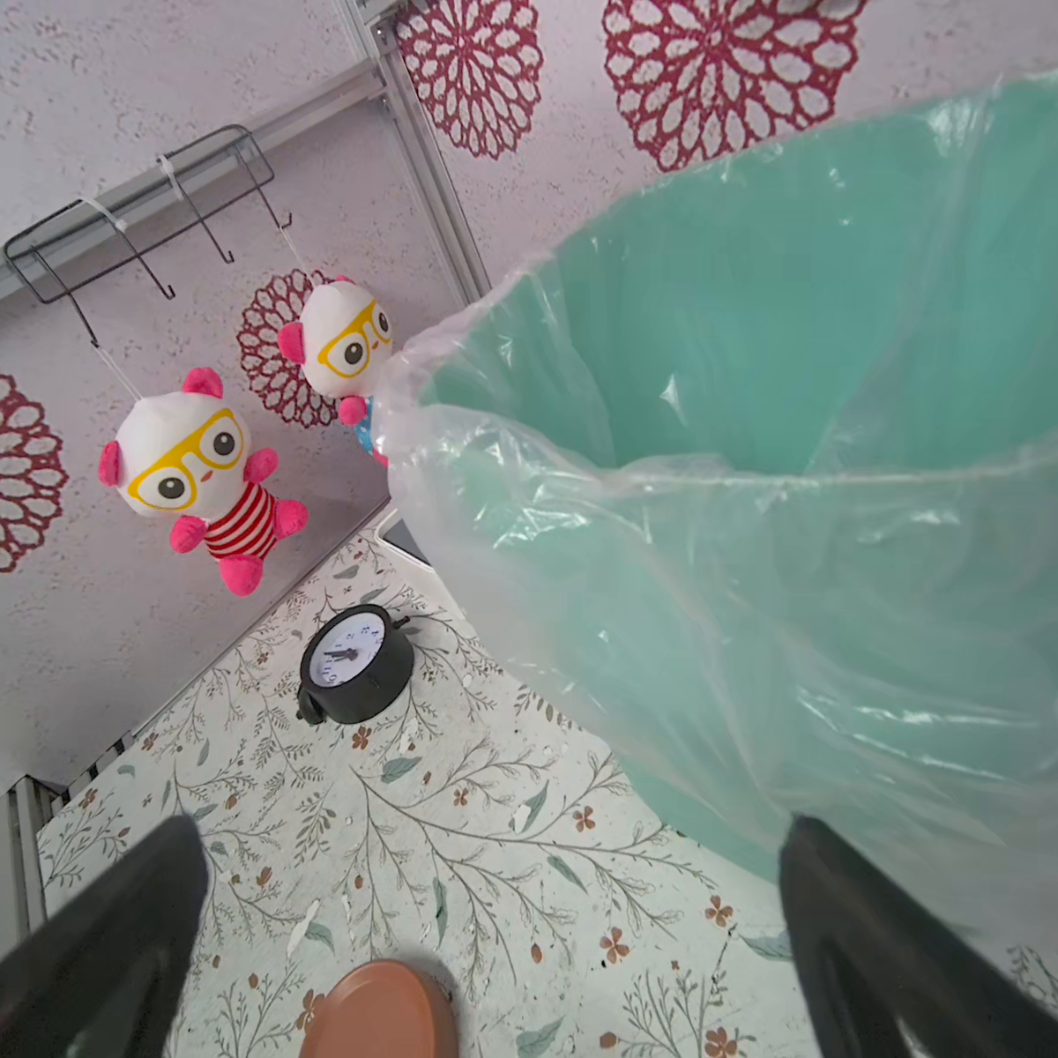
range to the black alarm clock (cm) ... 47.9
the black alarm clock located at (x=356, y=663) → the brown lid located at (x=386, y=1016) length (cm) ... 22.5
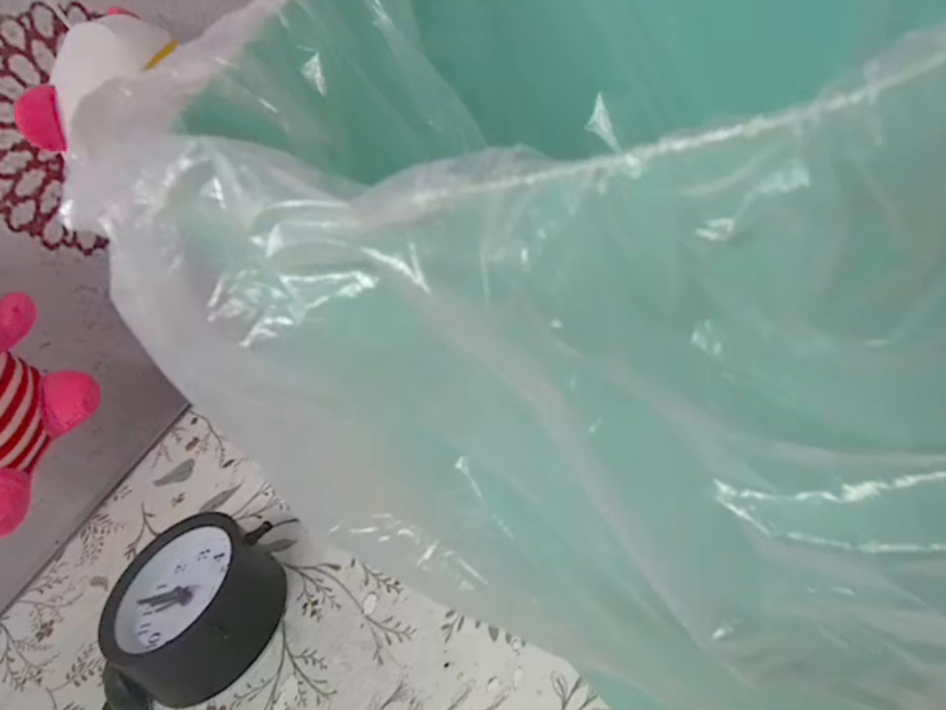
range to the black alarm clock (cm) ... 44.3
